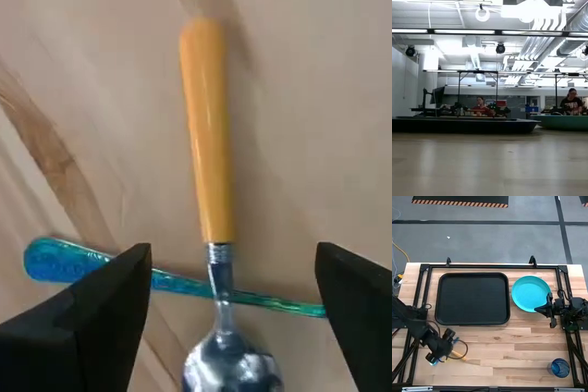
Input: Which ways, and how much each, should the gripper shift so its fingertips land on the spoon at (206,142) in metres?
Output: 0.010 m left; 0.026 m up; 0.055 m forward
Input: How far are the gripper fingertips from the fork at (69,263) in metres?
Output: 0.087 m
